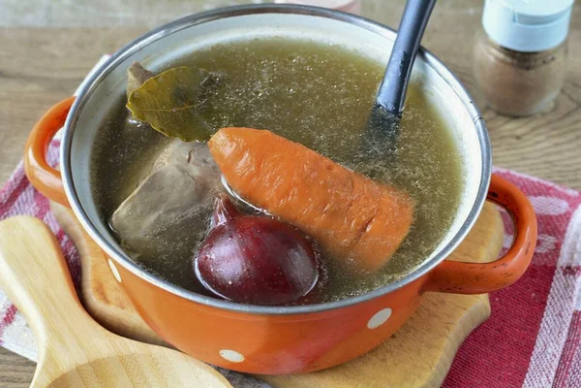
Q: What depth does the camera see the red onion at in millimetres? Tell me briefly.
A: It's roughly 498 mm from the lens.
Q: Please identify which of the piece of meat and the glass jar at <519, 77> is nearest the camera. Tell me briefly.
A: The piece of meat is the nearer one.
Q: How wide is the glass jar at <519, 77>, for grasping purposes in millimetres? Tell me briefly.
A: 41 mm or so.
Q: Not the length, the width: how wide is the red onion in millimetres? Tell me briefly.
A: 55 mm or so.
